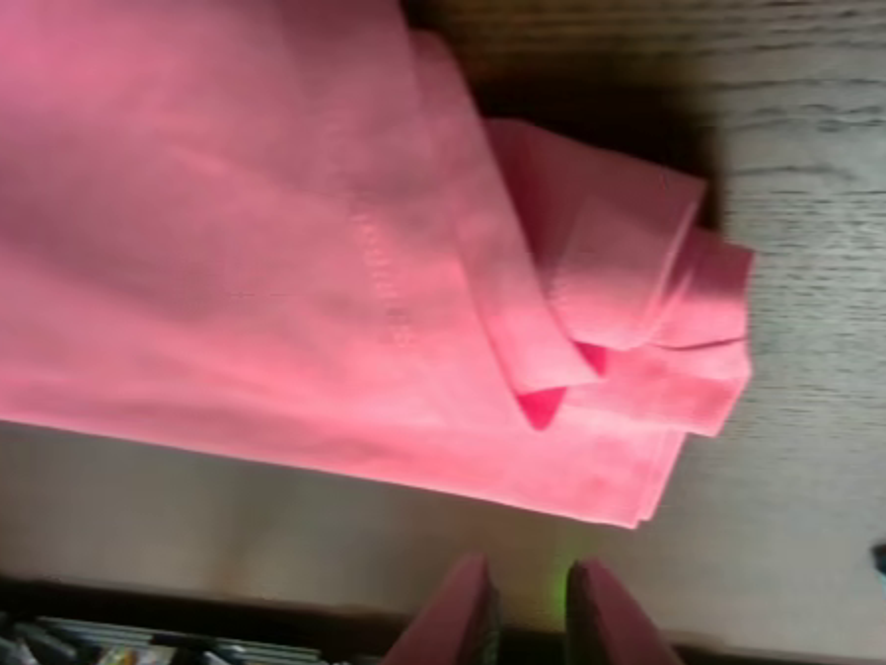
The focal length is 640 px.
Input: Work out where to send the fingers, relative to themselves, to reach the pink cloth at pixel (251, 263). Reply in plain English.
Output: The move is 2.3 inches to the left, 1.3 inches up and 2.3 inches forward.
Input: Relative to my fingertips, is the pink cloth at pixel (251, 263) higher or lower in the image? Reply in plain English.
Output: In the image, the pink cloth at pixel (251, 263) appears higher than the fingertips.
